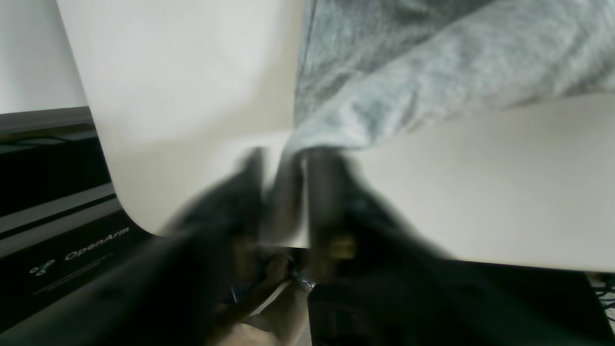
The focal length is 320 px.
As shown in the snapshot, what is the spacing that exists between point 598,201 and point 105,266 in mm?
1274

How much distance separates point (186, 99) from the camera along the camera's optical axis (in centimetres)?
23.9

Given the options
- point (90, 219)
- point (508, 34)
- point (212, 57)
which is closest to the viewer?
point (508, 34)

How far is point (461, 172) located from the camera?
6.98 inches

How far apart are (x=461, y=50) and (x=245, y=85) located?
130 millimetres

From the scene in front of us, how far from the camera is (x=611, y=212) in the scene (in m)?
0.16

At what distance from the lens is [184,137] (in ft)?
0.82

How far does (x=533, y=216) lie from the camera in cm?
16.9

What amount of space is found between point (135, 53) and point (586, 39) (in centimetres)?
27.4

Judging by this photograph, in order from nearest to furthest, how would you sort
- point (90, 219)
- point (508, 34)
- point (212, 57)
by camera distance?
point (508, 34), point (212, 57), point (90, 219)

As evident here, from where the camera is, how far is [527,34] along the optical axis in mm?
142

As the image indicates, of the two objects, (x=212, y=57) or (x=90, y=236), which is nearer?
(x=212, y=57)

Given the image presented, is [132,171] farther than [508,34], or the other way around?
[132,171]

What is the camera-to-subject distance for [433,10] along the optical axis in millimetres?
157

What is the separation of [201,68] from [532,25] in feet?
0.63

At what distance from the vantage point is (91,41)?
25.8 centimetres

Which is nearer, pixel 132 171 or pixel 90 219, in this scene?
pixel 132 171

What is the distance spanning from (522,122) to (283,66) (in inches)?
5.25

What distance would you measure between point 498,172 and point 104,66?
296 mm

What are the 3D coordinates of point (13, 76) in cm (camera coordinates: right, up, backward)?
(-36.9, 12.2, -38.4)

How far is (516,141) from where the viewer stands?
0.537 ft

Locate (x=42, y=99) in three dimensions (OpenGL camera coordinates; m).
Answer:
(-0.358, 0.099, -0.415)

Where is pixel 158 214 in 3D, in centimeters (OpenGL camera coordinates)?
(-13.7, -3.8, -28.4)
